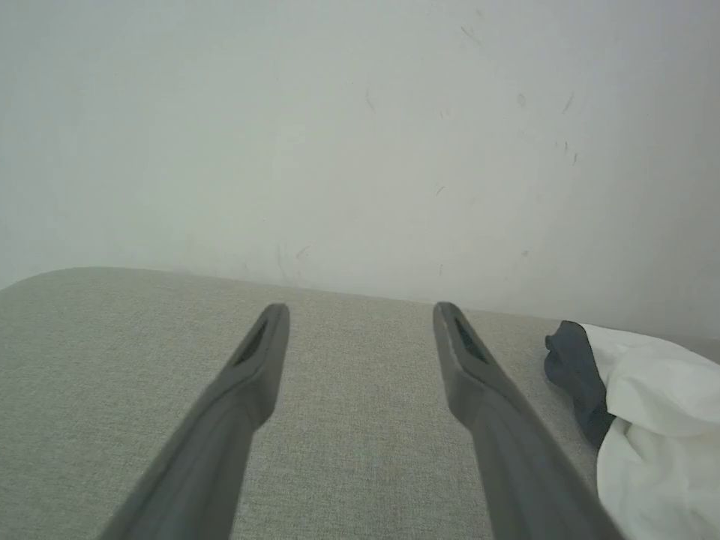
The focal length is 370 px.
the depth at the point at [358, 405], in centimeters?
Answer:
Around 28.0 centimeters.
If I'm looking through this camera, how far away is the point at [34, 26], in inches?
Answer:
I'd say 18.8 inches.
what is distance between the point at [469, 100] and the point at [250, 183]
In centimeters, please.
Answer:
They're about 33.2 centimeters apart.
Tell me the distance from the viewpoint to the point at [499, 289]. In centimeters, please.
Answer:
Maybe 60.9 centimeters.
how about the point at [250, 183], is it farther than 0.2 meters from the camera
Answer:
yes
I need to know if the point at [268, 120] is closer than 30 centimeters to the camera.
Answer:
no
